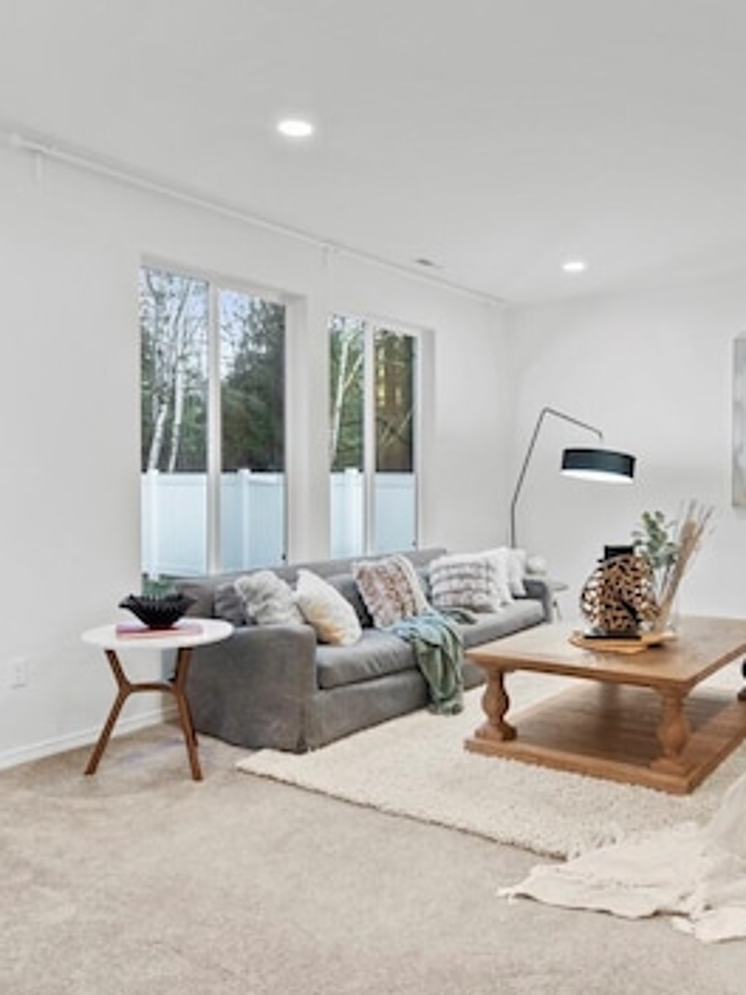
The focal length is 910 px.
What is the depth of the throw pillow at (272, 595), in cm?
415.6
